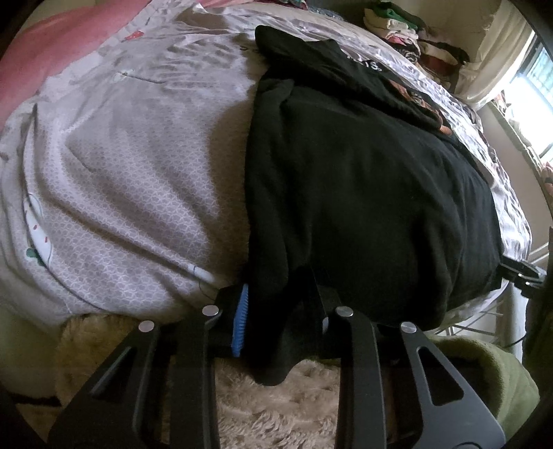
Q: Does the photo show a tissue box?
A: Nope
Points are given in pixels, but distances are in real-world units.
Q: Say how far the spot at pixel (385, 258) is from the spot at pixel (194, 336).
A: 122 mm
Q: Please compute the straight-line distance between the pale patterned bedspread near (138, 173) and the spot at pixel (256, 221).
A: 76 mm
